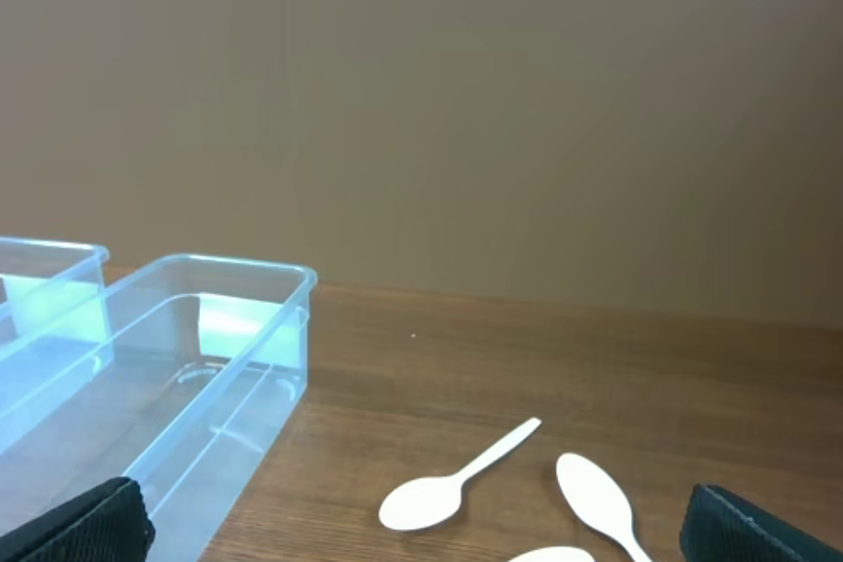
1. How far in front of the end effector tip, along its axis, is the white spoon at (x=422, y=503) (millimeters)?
Approx. 186 mm.
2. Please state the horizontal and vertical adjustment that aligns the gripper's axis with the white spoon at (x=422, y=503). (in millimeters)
The gripper should go 3 mm to the right and 179 mm down.
